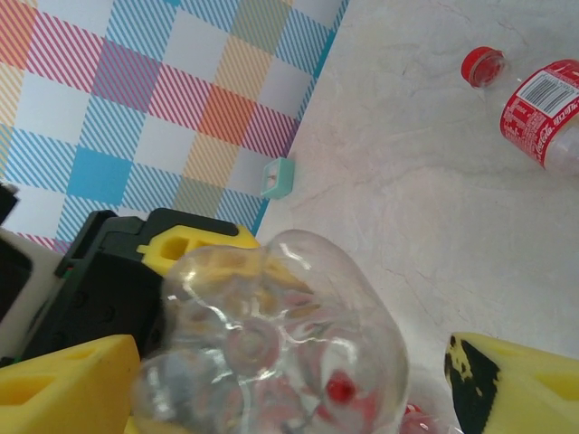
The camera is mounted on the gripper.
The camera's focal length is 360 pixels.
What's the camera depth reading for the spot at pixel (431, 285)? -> about 333 millimetres
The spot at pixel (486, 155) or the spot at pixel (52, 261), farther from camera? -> the spot at pixel (486, 155)
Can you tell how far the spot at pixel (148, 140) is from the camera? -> about 612 millimetres
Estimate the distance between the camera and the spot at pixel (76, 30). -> about 517 millimetres
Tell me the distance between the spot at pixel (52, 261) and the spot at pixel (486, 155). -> about 332 millimetres
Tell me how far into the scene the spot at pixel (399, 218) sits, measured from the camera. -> about 389 millimetres
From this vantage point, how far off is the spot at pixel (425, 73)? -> about 404 millimetres
